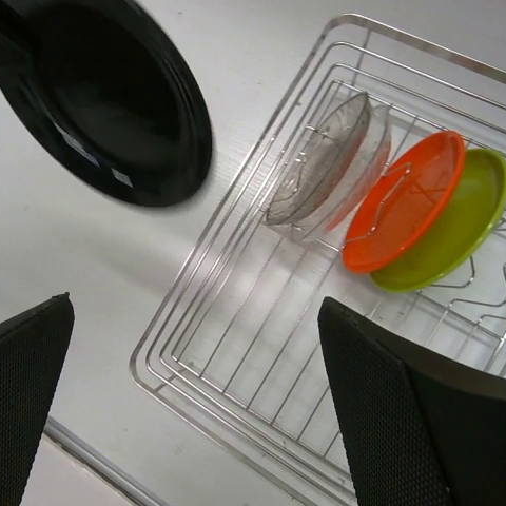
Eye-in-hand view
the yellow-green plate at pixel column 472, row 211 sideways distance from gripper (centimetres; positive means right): 22
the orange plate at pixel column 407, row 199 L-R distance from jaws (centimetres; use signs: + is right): 18
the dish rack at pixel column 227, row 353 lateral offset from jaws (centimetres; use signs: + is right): 2
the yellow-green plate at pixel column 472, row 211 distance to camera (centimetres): 33
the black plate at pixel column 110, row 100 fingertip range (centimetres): 16
